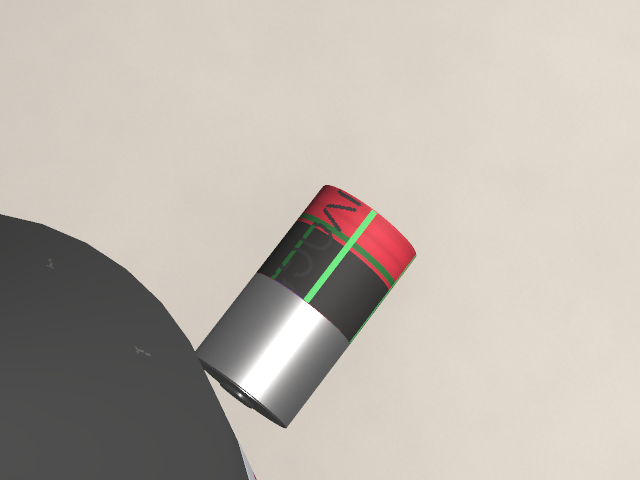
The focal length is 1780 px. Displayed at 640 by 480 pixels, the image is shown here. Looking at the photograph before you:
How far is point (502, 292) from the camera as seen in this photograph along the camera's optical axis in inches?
20.21

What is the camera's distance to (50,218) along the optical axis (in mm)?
519

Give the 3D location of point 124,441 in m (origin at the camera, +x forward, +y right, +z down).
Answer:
(0.248, -0.027, 0.028)

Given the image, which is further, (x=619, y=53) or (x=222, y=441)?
(x=619, y=53)

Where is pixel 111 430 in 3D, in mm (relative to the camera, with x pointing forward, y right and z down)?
(245, -29, 26)

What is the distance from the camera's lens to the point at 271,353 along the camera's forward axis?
1.564 feet

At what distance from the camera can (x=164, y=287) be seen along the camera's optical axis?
0.514 metres

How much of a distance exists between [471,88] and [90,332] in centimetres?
29.0

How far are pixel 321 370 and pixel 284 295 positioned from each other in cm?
2.4

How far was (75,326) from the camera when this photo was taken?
0.252 metres

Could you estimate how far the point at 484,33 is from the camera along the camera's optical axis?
0.531m

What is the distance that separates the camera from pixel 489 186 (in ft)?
1.707

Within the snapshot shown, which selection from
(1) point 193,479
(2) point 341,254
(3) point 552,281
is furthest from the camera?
(3) point 552,281

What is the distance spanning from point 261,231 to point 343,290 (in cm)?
4.6

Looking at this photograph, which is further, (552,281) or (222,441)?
(552,281)

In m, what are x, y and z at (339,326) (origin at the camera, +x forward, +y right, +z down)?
(0.484, 0.005, 0.024)

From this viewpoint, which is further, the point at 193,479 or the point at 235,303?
the point at 235,303

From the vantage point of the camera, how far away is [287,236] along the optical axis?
493 mm

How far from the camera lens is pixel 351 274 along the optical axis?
483mm

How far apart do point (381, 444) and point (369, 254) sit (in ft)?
0.189

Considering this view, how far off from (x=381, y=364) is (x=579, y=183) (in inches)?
3.12

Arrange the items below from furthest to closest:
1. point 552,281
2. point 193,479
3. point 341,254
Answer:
1. point 552,281
2. point 341,254
3. point 193,479
